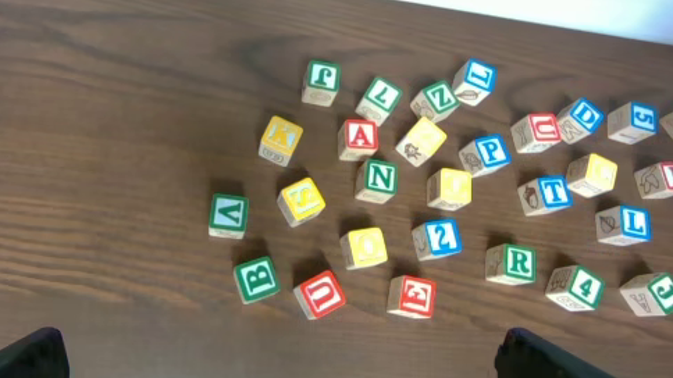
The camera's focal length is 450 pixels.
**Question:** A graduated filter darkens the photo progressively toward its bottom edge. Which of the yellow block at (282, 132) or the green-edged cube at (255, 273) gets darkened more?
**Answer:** the green-edged cube

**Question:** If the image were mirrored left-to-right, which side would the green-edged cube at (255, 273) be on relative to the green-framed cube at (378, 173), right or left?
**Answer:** right

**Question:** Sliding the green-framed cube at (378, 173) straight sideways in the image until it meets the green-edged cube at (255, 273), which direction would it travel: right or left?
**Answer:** left

